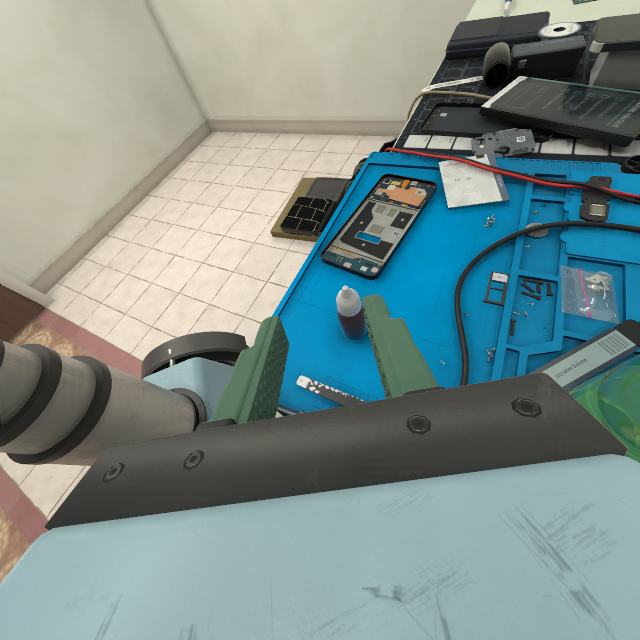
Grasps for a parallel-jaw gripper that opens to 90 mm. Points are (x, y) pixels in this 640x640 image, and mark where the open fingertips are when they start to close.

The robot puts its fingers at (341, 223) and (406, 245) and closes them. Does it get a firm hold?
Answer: Yes

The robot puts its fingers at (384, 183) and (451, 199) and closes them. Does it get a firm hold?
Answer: No

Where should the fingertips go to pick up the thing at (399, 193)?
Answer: [[351, 212], [414, 234]]

